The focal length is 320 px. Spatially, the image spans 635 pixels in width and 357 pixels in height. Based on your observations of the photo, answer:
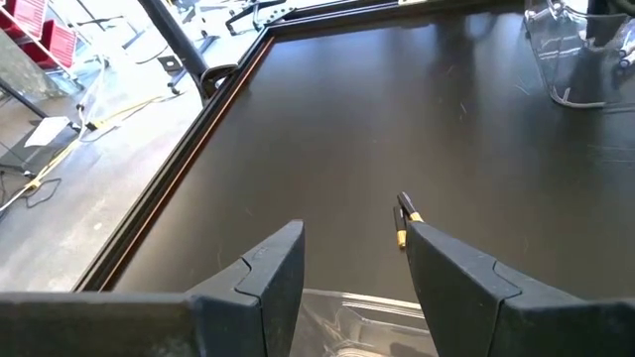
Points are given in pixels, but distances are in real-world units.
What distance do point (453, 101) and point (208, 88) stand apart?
0.44 m

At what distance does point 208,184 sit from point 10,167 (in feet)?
11.00

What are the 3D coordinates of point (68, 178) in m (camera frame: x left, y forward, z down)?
(1.972, 2.494, -0.022)

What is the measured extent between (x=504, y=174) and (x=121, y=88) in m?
3.82

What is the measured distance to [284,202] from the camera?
392mm

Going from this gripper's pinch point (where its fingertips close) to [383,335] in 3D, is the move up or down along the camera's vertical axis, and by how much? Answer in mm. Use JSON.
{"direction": "down", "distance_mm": 109}

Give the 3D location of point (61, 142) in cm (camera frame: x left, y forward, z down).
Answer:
(236.1, 289.4, -36.0)

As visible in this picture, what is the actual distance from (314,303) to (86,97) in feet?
13.32

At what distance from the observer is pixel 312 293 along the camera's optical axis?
0.31m

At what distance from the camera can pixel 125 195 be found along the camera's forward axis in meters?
2.10

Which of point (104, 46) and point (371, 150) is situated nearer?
point (371, 150)

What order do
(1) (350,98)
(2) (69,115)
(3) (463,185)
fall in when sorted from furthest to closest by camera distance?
(2) (69,115) > (1) (350,98) > (3) (463,185)

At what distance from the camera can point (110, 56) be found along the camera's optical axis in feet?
11.77

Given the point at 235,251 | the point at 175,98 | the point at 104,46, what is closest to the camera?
the point at 235,251

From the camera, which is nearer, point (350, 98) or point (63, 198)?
point (350, 98)

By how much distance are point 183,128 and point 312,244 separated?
233.1cm

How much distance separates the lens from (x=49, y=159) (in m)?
2.78

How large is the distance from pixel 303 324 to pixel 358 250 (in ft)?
0.29

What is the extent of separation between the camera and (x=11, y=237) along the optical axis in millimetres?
2236

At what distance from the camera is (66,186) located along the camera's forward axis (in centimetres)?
242.9

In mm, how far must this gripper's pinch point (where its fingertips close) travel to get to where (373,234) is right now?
224

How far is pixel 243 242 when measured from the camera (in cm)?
37.4

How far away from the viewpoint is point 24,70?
322.4 centimetres

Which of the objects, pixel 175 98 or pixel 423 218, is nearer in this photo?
pixel 423 218

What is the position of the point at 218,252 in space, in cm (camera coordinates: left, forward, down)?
(11.9, 37.7, 8.3)

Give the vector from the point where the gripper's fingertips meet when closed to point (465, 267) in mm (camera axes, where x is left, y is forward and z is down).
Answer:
(-22, -39, 0)

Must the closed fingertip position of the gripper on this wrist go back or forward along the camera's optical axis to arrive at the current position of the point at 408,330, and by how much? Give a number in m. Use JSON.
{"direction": "forward", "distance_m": 0.153}
